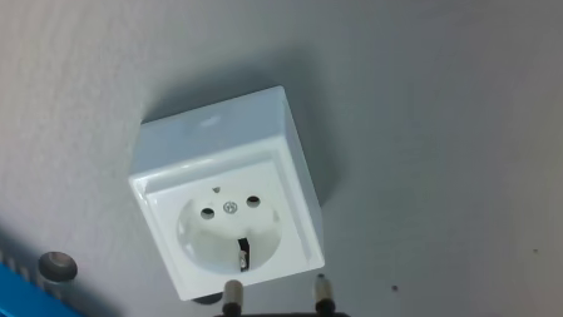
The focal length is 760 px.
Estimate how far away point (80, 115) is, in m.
0.317
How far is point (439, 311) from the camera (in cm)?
36.9
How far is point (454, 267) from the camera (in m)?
0.356
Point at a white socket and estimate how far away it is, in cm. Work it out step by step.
Position in the image: (220, 179)
Edges: (200, 109), (250, 284)
Size in the image = sqrt((250 - 200)**2 + (284 - 109)**2) = 182 px
Actual size ~ 7.3 cm
Depth = focal length * actual size / size in the image = 760 * 7.3 / 182 = 30.5 cm
